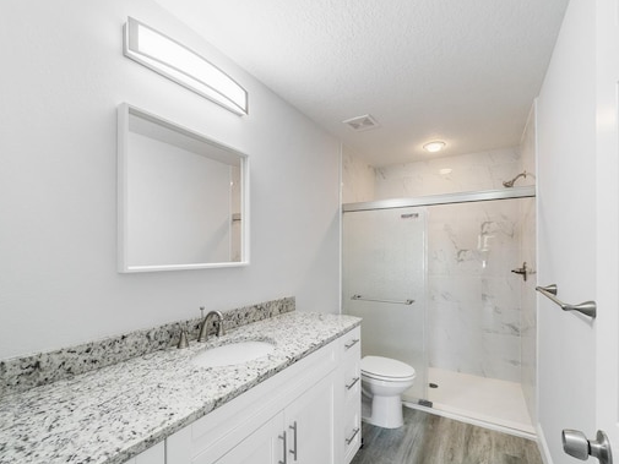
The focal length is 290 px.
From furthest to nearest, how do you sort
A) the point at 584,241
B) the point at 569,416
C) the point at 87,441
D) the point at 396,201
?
the point at 396,201 → the point at 569,416 → the point at 584,241 → the point at 87,441

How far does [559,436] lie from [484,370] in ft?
5.24

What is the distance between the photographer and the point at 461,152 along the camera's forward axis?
116 inches

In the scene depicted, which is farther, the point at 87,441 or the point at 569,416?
the point at 569,416

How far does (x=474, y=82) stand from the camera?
5.73ft

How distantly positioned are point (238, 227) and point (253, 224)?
0.38 ft

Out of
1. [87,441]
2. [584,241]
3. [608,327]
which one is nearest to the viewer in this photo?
[608,327]

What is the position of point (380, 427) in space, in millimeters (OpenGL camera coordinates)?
(530, -1439, -2159)

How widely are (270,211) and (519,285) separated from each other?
96.6 inches

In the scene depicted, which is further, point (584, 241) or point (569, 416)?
point (569, 416)

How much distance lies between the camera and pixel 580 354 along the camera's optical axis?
105 centimetres

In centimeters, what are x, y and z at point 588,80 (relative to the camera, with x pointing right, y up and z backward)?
(97, 53, -96)

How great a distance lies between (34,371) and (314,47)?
1725 mm

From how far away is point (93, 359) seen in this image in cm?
108

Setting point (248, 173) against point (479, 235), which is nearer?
point (248, 173)

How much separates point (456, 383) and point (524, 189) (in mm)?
1909

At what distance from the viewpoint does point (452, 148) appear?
9.34 ft

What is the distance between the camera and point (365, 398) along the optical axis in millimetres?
2373

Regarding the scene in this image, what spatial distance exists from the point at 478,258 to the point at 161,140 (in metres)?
2.91

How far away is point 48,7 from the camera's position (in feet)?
3.28

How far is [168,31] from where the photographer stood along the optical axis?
1.35 meters

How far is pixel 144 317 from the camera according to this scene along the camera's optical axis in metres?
1.25

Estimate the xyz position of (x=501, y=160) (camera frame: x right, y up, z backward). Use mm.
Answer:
(1927, 713, -2820)
